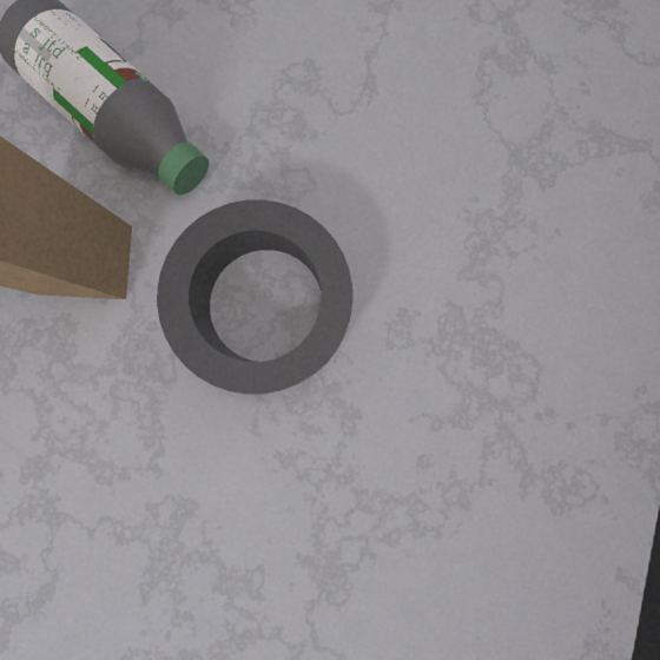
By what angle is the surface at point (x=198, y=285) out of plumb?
0 deg
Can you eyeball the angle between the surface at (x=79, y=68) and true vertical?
90 deg
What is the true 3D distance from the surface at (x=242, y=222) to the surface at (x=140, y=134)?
8.1 cm
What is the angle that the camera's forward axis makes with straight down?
4 deg
